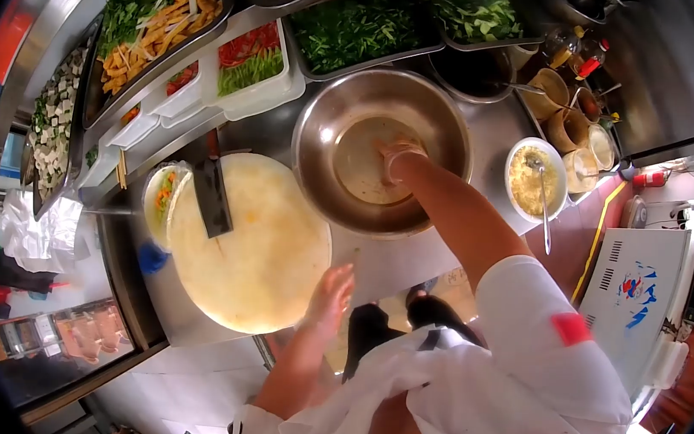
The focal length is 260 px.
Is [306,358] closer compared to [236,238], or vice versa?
[306,358]

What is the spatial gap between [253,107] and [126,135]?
38.5 cm

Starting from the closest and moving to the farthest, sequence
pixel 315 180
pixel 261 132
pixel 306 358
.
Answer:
pixel 306 358 < pixel 315 180 < pixel 261 132

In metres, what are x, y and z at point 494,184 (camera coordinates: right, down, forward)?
(0.439, -0.091, 0.685)

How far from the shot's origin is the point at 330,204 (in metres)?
0.613

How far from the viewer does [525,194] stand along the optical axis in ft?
1.932

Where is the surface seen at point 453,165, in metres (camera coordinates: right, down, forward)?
(0.246, -0.117, 0.564)

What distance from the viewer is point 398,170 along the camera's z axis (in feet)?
1.684

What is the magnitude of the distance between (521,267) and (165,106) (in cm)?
65.9

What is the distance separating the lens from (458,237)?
13.48 inches

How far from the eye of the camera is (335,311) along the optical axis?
468 millimetres

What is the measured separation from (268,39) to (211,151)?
337 millimetres

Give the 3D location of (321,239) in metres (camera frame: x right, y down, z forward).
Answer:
(-0.060, 0.054, 0.621)

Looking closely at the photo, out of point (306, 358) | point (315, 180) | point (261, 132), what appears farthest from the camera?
point (261, 132)

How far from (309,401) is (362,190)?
1.670 ft

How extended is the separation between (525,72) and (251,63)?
80.7cm

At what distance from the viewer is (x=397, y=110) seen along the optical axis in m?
0.582

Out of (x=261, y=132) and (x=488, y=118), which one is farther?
(x=261, y=132)

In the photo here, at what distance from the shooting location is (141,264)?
69.6 cm

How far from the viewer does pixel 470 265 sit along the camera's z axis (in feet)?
1.048

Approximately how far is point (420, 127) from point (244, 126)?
52.0cm

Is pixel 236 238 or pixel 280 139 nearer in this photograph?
pixel 236 238

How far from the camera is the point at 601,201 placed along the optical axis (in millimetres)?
1518
